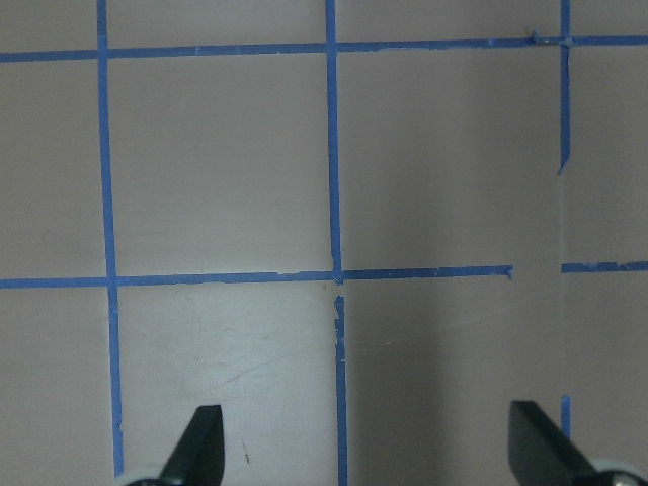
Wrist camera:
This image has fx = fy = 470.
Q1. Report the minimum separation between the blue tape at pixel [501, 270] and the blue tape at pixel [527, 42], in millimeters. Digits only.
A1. 227

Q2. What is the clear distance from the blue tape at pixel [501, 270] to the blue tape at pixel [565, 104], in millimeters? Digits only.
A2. 110

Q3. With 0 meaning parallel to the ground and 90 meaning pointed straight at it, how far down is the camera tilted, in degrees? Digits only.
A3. 88

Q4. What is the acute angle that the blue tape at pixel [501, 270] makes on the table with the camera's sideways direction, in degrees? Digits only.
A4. 0

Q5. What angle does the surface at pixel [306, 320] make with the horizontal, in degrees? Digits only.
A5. 0

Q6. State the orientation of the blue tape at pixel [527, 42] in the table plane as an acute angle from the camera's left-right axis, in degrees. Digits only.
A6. 1

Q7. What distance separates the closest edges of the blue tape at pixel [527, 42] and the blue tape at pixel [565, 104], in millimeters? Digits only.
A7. 13

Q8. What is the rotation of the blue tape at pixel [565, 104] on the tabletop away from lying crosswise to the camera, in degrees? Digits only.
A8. 90

